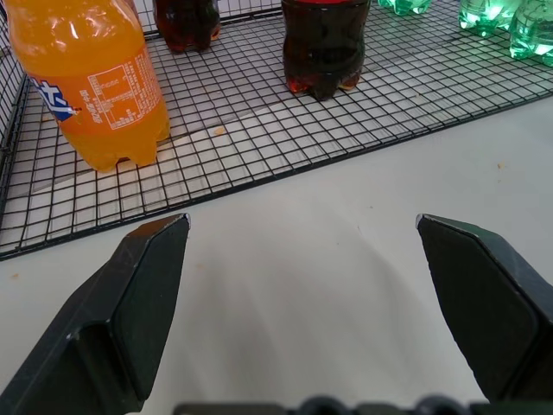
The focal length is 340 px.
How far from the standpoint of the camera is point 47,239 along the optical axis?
194 millimetres

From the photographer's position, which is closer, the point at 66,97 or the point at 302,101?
the point at 66,97

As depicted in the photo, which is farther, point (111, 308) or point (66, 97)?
point (66, 97)

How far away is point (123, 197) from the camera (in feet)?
0.699

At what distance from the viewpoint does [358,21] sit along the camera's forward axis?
23.2 centimetres

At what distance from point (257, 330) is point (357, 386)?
4.7cm

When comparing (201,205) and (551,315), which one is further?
(201,205)

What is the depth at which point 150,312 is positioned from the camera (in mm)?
74

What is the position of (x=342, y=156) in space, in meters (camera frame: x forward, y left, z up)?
(0.229, -0.044, 0.035)

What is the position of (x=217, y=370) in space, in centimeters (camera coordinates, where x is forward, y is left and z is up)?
(14.0, 2.4, -6.7)

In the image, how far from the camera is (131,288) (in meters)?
0.066

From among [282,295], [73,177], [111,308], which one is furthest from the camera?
[73,177]

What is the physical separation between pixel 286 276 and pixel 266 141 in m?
0.113

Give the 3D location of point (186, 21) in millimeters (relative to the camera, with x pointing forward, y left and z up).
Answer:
(326, 87, 181)

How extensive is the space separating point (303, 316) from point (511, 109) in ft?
0.764

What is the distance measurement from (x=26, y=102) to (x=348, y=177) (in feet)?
0.979

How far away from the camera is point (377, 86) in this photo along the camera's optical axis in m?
0.293

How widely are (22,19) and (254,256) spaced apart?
165 mm

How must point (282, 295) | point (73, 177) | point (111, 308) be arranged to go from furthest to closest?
point (73, 177) > point (282, 295) > point (111, 308)

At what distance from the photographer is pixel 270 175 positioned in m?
0.219

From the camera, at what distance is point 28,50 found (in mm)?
173

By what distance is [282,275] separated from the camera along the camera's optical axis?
17.0cm

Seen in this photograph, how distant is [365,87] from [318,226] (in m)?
0.162
